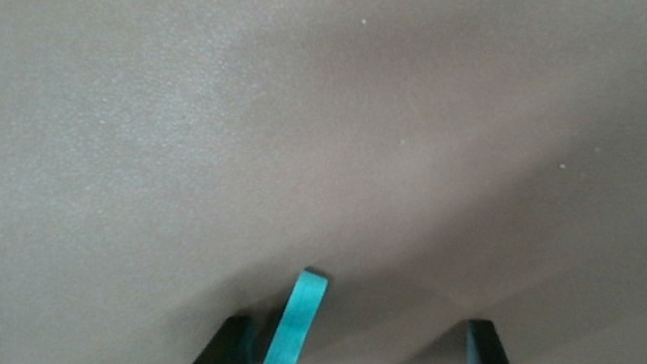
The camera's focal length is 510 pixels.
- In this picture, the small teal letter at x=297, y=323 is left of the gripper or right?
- left
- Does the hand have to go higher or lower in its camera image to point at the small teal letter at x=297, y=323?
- up
